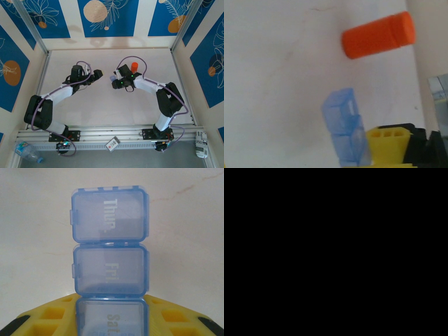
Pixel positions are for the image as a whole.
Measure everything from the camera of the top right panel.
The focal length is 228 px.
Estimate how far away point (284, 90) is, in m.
0.27
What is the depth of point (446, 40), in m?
0.70
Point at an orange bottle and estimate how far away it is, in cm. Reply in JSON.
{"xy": [378, 35], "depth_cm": 34.1}
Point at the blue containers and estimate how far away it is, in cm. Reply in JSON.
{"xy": [345, 127], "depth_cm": 18.9}
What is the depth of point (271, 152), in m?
0.24
